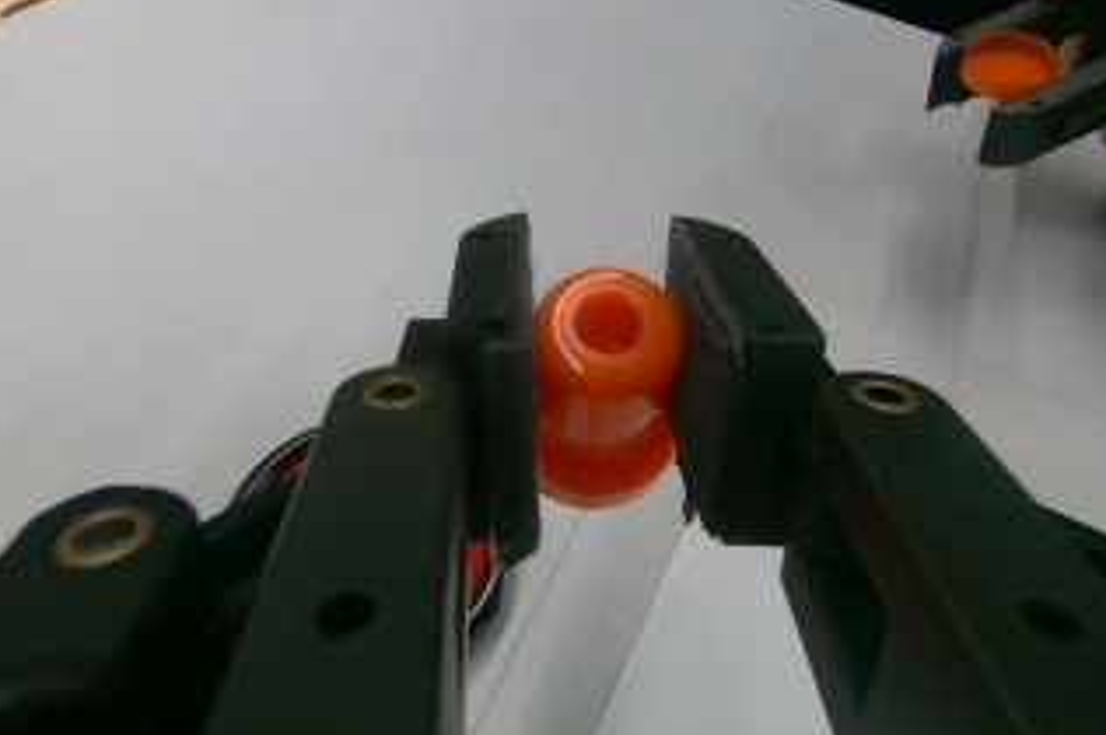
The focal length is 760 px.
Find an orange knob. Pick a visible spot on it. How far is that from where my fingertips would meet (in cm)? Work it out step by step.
Where the fingertips would meet: at (579, 320), depth ≈ 10.8 cm
Orange knob: at (610, 344), depth ≈ 9.8 cm
Ahead = object depth - fingertip depth = 9.8 - 10.8 = -1.0 cm
Right of the fingertips ≈ 0.4 cm
Down from the fingertips ≈ 0.3 cm
Distance = √(ahead² + right² + down²) = √((-1.0)² + 0.4² + 0.3²) = 1.1 cm
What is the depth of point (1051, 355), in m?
0.271
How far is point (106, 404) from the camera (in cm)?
20.2
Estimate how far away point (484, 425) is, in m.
0.077
